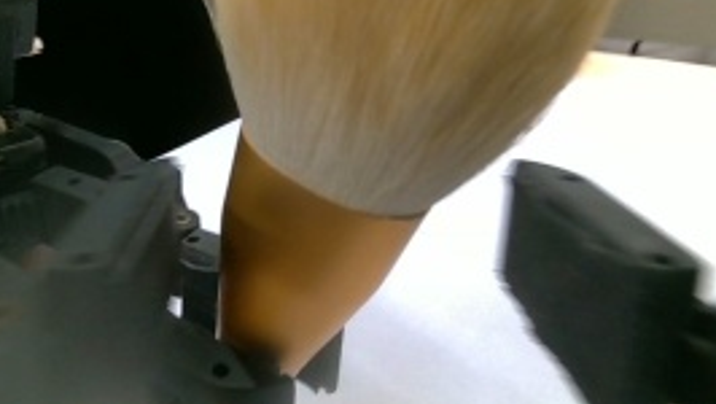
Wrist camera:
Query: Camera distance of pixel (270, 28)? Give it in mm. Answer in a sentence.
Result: The depth of pixel (270, 28) is 63 millimetres.
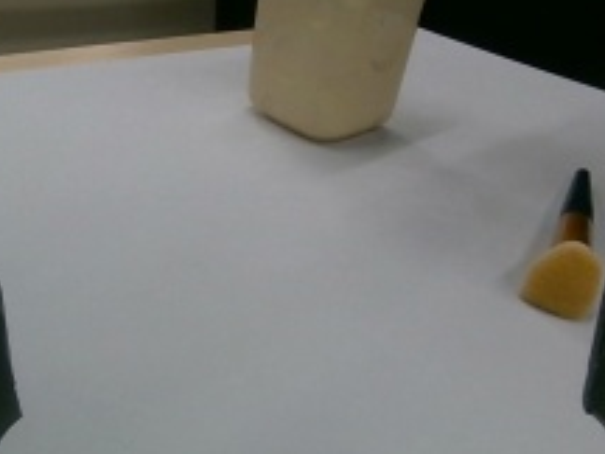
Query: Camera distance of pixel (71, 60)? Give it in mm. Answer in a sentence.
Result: The depth of pixel (71, 60) is 457 millimetres.
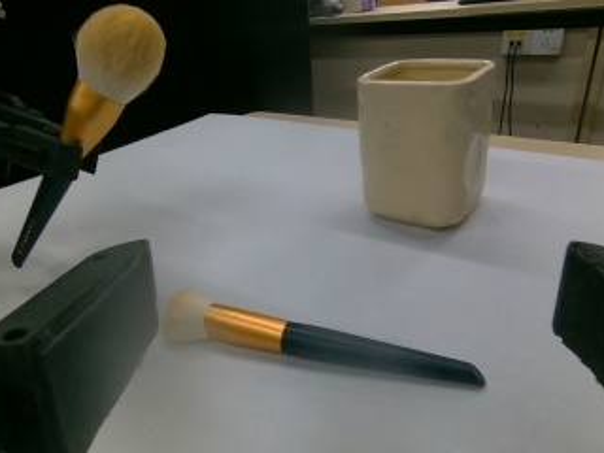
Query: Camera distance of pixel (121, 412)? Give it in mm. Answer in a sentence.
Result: The depth of pixel (121, 412) is 200 millimetres.
